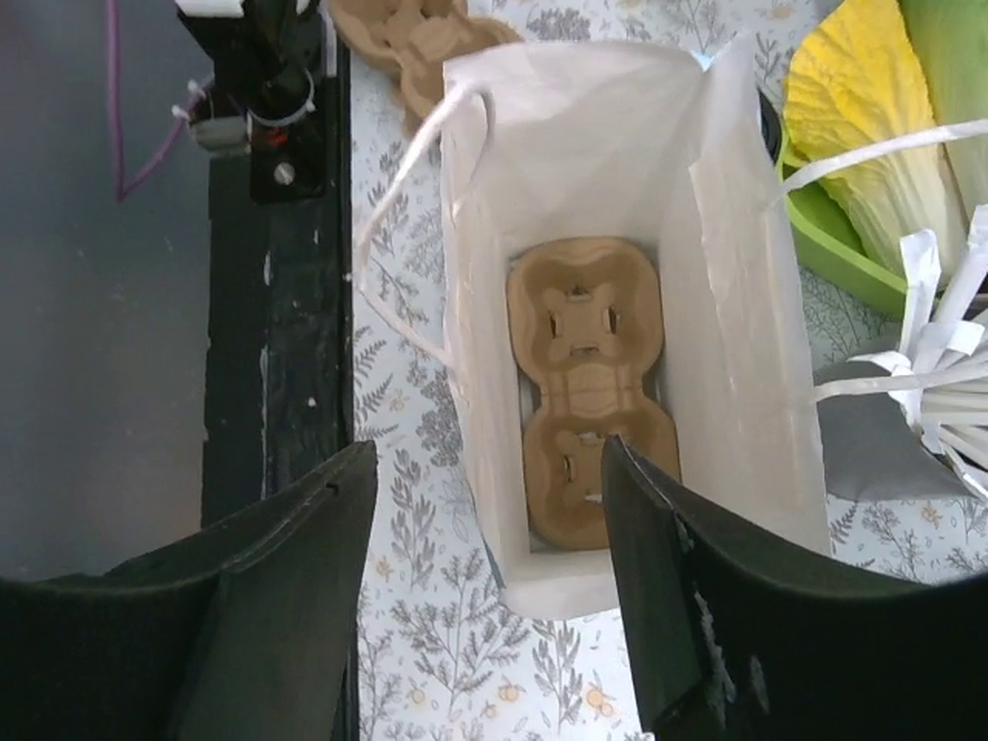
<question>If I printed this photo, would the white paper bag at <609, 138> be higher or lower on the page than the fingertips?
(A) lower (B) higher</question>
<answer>(B) higher</answer>
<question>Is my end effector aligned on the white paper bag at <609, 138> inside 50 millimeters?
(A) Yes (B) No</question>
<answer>(B) No</answer>
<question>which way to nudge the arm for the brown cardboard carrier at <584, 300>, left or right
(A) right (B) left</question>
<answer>(A) right</answer>
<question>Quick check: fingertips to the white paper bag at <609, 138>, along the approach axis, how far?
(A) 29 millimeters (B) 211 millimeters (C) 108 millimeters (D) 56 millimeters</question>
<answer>(B) 211 millimeters</answer>
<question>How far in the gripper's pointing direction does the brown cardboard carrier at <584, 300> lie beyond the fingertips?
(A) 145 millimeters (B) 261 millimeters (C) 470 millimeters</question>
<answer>(B) 261 millimeters</answer>
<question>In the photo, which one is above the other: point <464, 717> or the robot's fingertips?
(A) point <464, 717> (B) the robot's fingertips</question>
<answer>(B) the robot's fingertips</answer>
